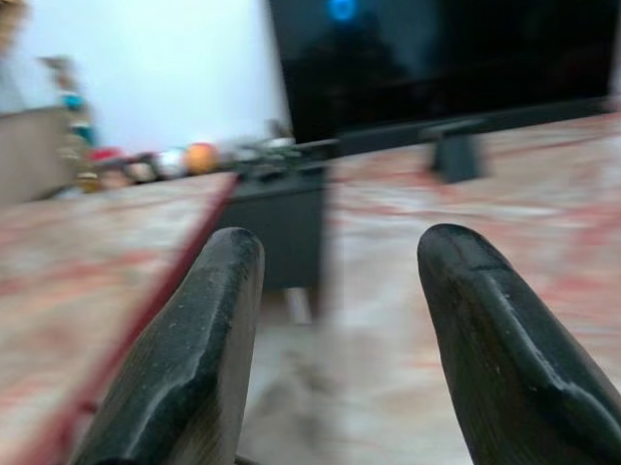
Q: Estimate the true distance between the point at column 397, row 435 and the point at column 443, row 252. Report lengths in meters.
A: 0.180 meters.
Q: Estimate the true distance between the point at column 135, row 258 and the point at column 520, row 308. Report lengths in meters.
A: 0.529 meters.
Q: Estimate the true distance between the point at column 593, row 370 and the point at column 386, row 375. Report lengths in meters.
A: 0.230 meters.
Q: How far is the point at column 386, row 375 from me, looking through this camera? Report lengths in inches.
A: 10.8 inches.
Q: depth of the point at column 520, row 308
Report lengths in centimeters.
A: 6.4 centimeters.
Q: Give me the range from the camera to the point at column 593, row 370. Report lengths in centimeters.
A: 5.7 centimeters.
